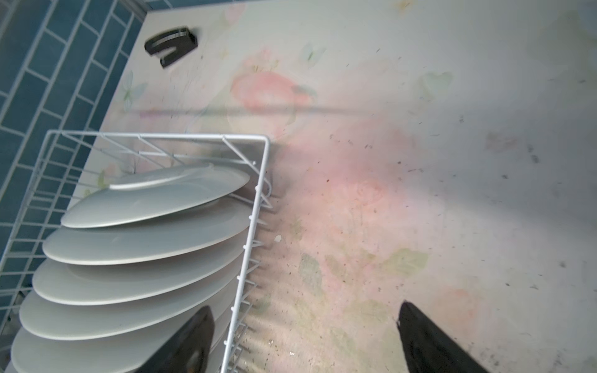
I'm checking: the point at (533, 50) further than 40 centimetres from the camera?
No
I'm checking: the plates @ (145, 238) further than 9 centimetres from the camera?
Yes
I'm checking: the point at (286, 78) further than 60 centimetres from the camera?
No
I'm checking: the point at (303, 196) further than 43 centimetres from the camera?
No
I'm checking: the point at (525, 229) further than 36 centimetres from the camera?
No
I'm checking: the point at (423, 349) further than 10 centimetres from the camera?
No
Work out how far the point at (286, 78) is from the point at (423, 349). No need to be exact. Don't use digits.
Thirty-eight centimetres
